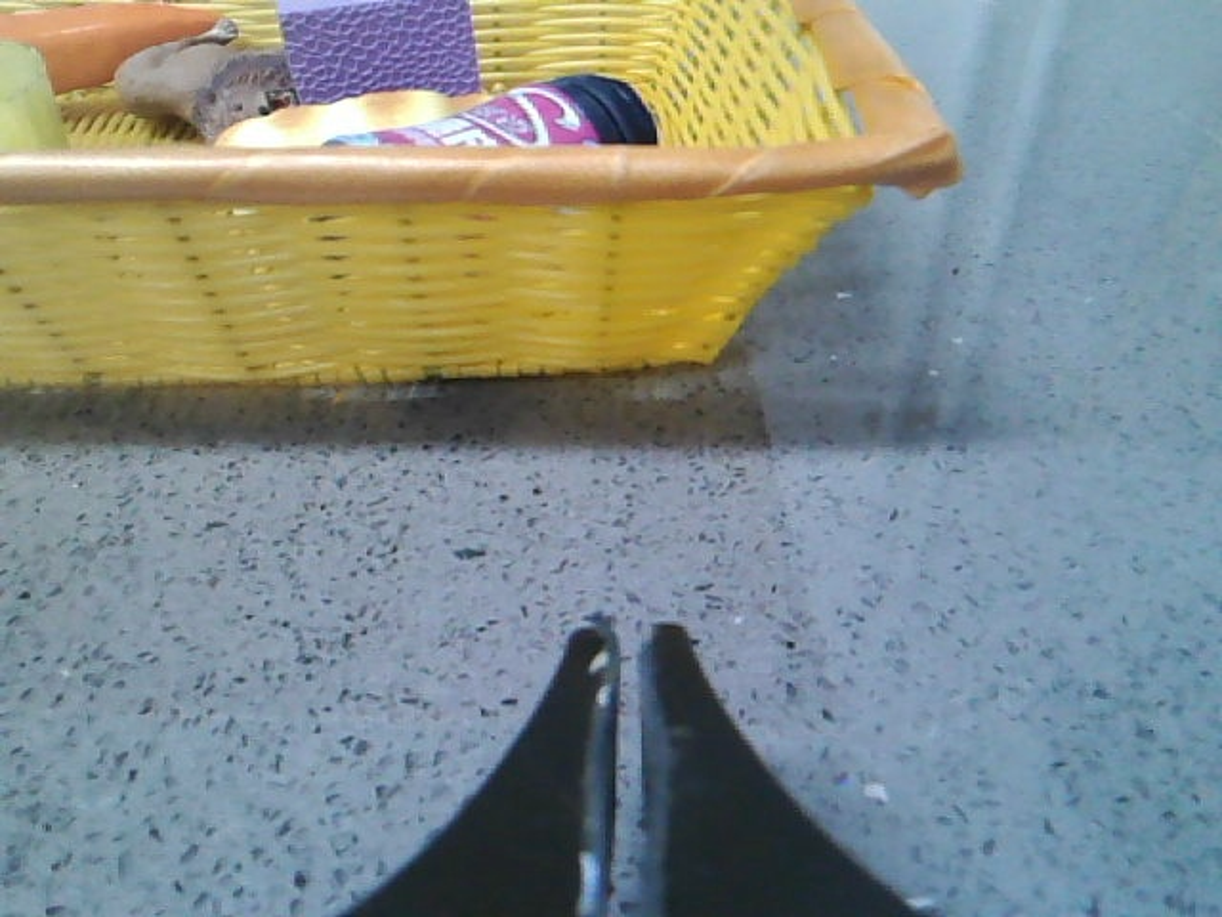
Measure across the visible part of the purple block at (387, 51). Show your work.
True span ≈ 5.8 cm
Endpoints: (287, 51), (474, 51)
Span in pixels = 474 - 287 = 187 px
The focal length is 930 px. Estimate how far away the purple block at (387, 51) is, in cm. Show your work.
Distance from the camera = focal length × true span / span in pixels = 930 × 5.8 / 187 = 28.8 cm
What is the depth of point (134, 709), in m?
0.16
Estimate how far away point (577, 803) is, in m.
0.08
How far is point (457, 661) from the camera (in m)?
0.17
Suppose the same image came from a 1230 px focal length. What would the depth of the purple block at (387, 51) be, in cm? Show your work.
Distance from the camera = focal length × true span / span in pixels = 1230 × 5.8 / 187 = 38.1 cm
